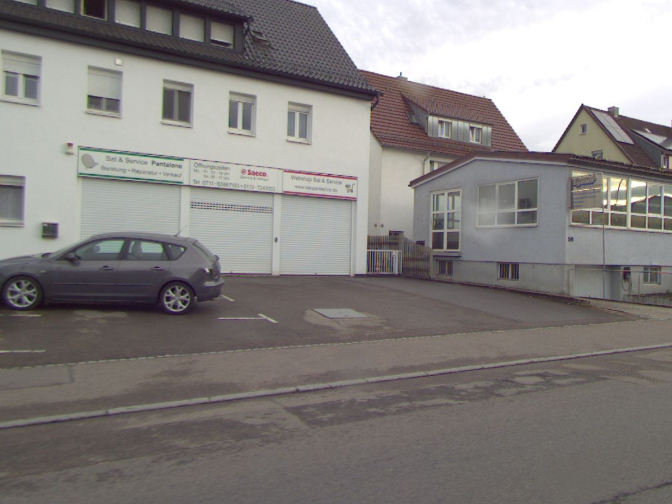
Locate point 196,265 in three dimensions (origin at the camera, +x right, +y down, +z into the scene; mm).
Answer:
(-2660, 246, 10778)

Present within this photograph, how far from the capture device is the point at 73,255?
10.4m

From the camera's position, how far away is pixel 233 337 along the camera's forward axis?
28.9 ft

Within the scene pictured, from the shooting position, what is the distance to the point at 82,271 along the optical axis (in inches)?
409

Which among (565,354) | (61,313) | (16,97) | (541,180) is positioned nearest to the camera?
(565,354)

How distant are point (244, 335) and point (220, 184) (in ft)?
34.5

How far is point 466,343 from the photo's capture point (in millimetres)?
8851

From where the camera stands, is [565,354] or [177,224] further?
[177,224]

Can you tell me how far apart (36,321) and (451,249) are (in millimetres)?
17584

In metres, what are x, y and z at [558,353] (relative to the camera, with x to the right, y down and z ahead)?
(3.47, 1.53, 8.42)

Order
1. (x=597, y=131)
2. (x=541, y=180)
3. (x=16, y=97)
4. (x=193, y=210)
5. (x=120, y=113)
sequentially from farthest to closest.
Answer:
(x=597, y=131) > (x=541, y=180) > (x=193, y=210) > (x=120, y=113) > (x=16, y=97)

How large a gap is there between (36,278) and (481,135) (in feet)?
93.0

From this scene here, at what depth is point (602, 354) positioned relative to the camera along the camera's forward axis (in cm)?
831

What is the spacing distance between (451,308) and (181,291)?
18.9 feet

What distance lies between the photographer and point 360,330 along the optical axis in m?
9.54

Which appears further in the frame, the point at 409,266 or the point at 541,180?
the point at 409,266

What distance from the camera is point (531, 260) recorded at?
19.9 m

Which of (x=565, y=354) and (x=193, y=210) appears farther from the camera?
(x=193, y=210)

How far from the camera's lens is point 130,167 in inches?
674

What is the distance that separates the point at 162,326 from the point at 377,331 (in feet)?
11.9

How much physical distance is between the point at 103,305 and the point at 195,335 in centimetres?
288

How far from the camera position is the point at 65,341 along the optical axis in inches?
323

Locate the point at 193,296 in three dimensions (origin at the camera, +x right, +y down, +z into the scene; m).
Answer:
(-3.01, 0.90, 11.95)
